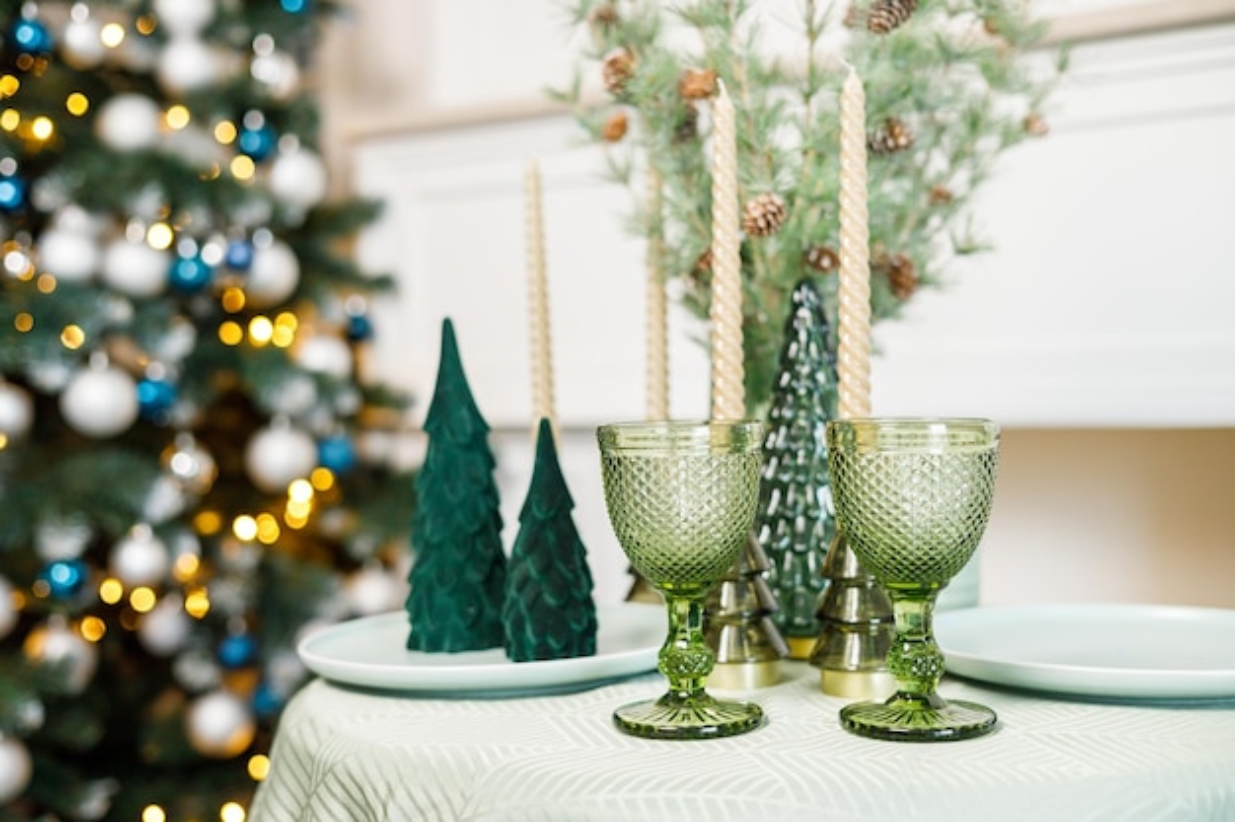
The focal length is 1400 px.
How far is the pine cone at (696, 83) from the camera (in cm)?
104.4
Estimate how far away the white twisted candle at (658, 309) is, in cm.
116.7
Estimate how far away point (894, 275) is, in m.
1.101
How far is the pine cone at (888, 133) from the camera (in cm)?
108.6
